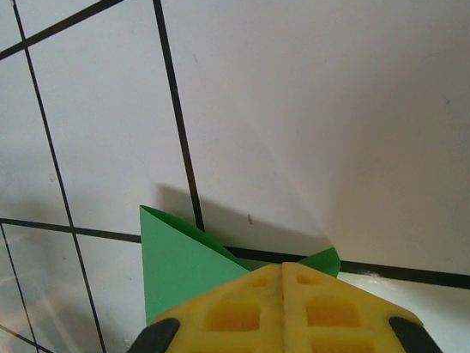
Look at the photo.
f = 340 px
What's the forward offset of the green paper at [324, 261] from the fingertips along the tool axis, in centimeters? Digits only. 1.1
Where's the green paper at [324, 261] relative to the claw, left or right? right
